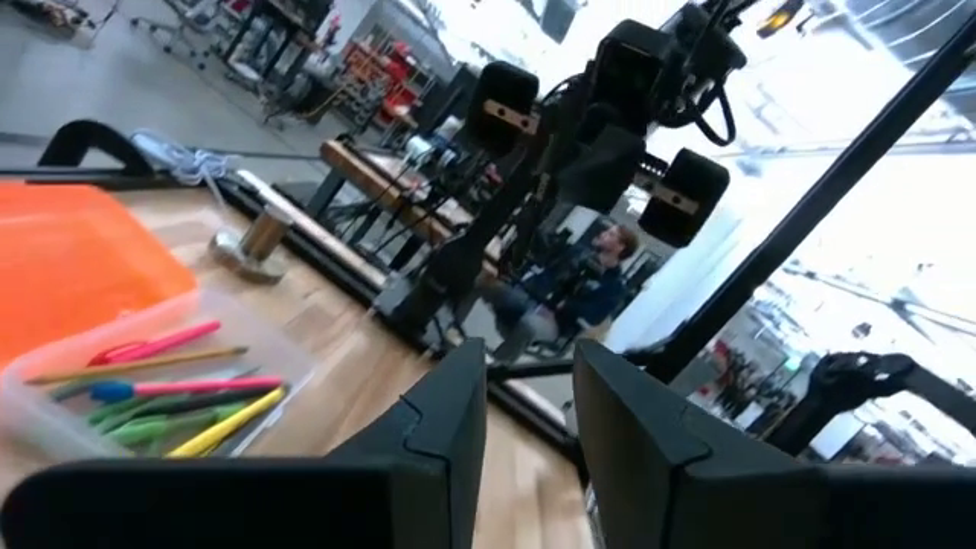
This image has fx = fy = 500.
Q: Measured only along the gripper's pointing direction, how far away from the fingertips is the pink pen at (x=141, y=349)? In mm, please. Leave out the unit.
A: 242
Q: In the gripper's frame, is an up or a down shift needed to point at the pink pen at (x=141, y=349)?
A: down
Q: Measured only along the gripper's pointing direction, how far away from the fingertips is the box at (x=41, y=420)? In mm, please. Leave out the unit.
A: 133
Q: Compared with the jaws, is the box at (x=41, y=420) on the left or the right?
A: left
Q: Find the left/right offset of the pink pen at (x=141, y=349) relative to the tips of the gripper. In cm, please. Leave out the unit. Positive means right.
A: -28.4
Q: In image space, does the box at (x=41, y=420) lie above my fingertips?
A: no
